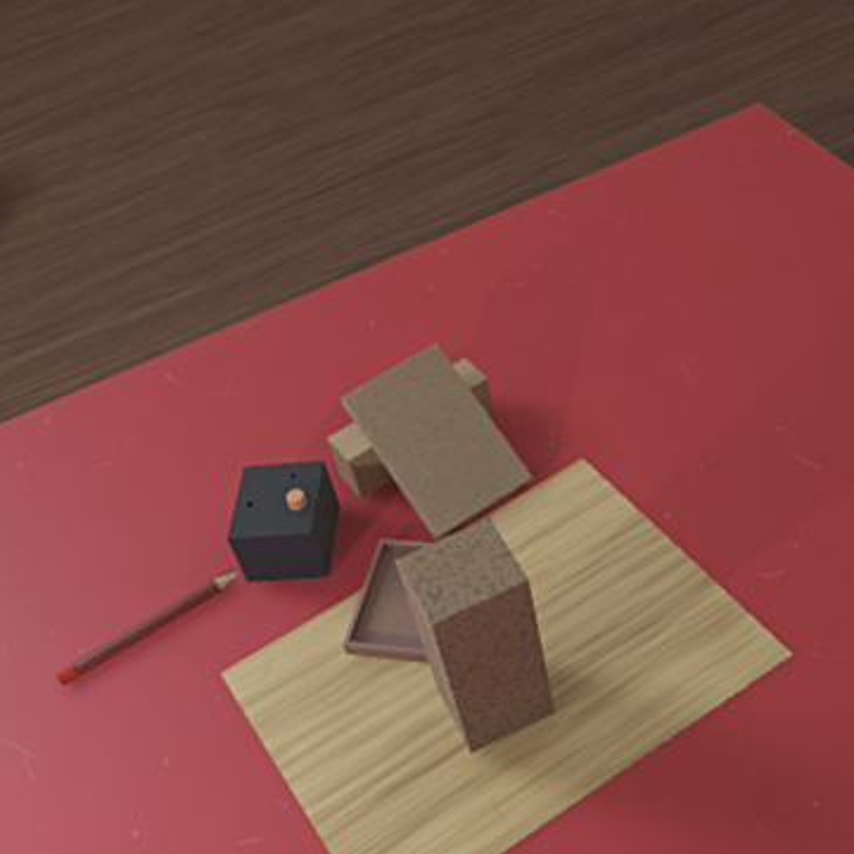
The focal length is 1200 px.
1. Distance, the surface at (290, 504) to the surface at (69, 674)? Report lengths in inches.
Approx. 7.6in.
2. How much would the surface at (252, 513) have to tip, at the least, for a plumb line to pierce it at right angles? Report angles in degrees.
Approx. 1 deg.
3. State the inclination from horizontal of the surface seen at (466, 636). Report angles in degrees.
Approx. 90 deg.
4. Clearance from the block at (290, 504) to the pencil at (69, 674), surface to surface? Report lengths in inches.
Approx. 0.3in.
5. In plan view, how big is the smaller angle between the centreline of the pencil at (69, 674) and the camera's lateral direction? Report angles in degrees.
Approx. 33 deg.
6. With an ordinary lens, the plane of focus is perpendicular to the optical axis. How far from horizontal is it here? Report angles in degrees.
Approx. 47 deg.
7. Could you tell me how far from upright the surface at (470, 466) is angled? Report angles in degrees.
Approx. 61 deg.
